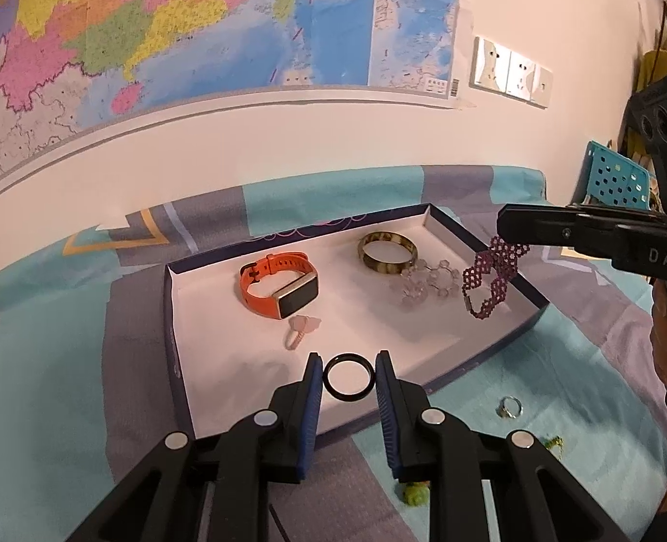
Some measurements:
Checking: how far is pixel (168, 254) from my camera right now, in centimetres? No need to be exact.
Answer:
32 cm
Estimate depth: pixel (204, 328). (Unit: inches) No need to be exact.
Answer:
9 in
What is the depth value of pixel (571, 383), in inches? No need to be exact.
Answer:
7 in
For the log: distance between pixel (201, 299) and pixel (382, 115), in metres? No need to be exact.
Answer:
0.31 m
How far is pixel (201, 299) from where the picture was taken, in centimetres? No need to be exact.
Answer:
25 cm
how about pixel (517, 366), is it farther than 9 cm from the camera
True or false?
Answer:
True
